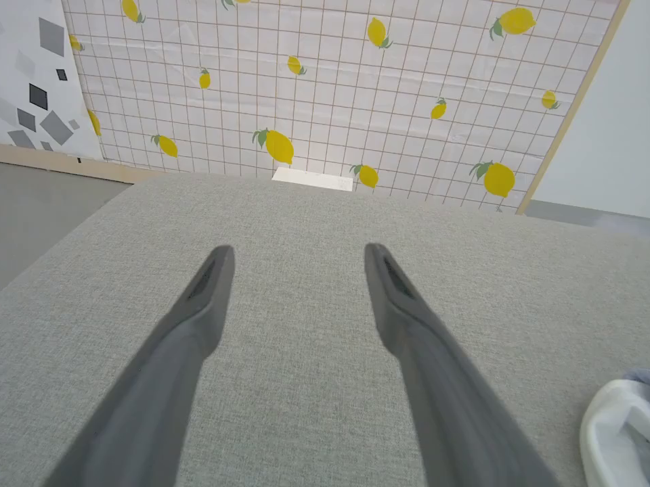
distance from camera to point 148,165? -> The camera is 982 mm from point 148,165.
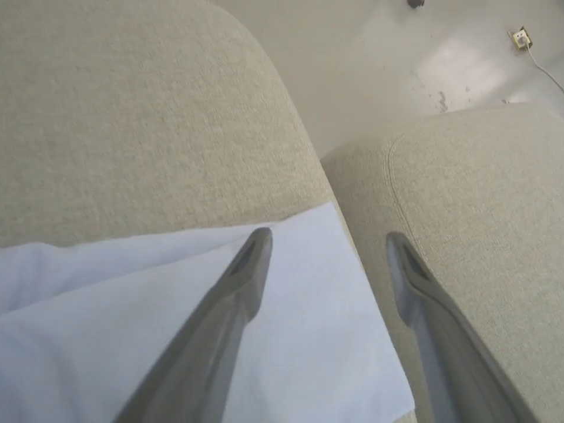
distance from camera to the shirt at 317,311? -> The camera is 218 mm from the shirt at 317,311.
